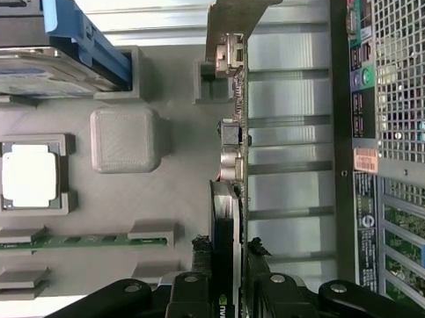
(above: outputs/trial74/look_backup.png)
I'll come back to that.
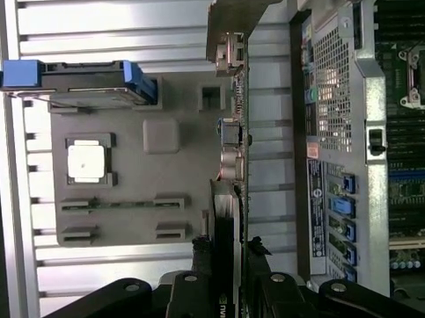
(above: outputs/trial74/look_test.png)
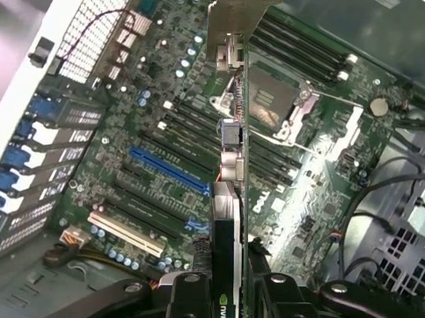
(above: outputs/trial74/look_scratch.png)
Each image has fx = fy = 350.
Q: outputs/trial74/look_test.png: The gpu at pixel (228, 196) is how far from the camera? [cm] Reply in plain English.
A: It's about 14.0 cm away.
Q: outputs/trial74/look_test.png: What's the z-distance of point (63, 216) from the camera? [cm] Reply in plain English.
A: 42.0 cm, roughly.
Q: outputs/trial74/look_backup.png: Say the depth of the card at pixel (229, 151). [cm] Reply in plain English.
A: That's 15.0 cm.
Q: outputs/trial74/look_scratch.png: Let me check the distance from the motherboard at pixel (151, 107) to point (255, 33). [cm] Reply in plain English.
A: 13.6 cm or so.
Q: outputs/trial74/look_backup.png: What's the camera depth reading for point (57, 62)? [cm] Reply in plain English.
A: Approximately 15.7 cm.
